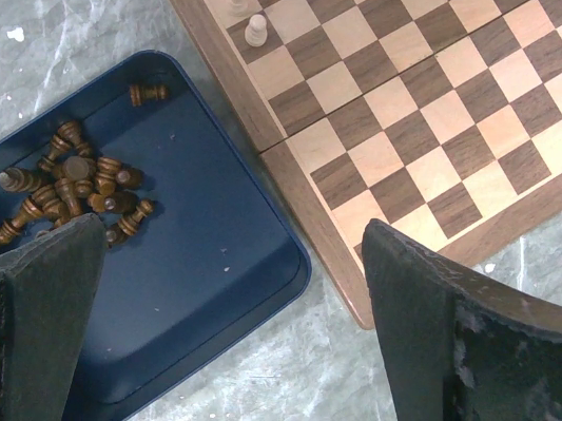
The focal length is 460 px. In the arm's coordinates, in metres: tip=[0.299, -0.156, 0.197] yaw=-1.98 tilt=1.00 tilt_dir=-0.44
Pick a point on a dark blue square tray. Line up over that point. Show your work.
Dark blue square tray: at (204, 275)
Going straight down, the gripper lands at: (229, 223)
Gap right in the picture ≈ -0.018 m
Gap up in the picture ≈ -0.038 m
Picture right, in the arm's axes = (cos(yaw), sin(yaw)) = (cos(-1.98), sin(-1.98)) = (-0.398, -0.917)
Picture up, in the arm's axes = (-sin(yaw), cos(yaw)) = (0.917, -0.398)
Move = gap right · picture right + gap up · picture up = -0.018 · (-0.398, -0.917) + (-0.038) · (0.917, -0.398) = (-0.028, 0.032) m
New position = tip + move = (0.299, -0.156) + (-0.028, 0.032) = (0.271, -0.124) m
Length of the move = √((-0.028)² + 0.032²) = 0.043 m
Lined up to begin with (within 0.02 m)? 0.043 ≥ 0.02, so no
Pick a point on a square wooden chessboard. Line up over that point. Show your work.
Square wooden chessboard: at (448, 94)
Going straight down, the gripper lands at: (229, 223)
Gap right in the picture ≈ 0.156 m
Gap up in the picture ≈ 0.095 m
Picture right, in the arm's axes = (cos(yaw), sin(yaw)) = (cos(-1.98), sin(-1.98)) = (-0.398, -0.917)
Picture up, in the arm's axes = (-sin(yaw), cos(yaw)) = (0.917, -0.398)
Move = gap right · picture right + gap up · picture up = 0.156 · (-0.398, -0.917) + 0.095 · (0.917, -0.398) = (0.025, -0.181) m
New position = tip + move = (0.299, -0.156) + (0.025, -0.181) = (0.324, -0.337) m
Length of the move = √(0.025² + (-0.181)²) = 0.183 m
Lined up to begin with (within 0.02 m)? 0.183 ≥ 0.02, so no
